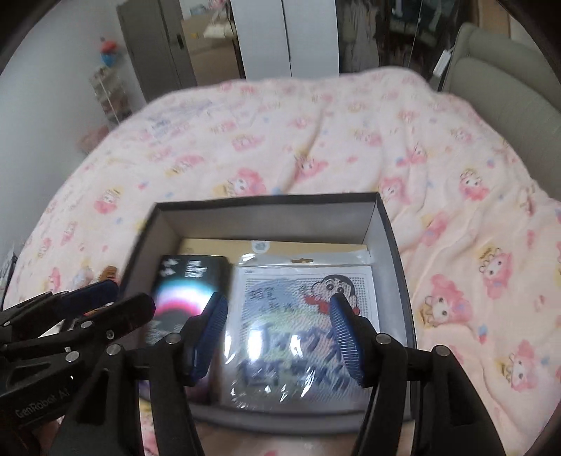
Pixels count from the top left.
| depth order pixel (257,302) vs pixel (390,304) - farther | Pixel (257,302). |
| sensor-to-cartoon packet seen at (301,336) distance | 21.0cm. |
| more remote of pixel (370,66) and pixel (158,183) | Pixel (370,66). |
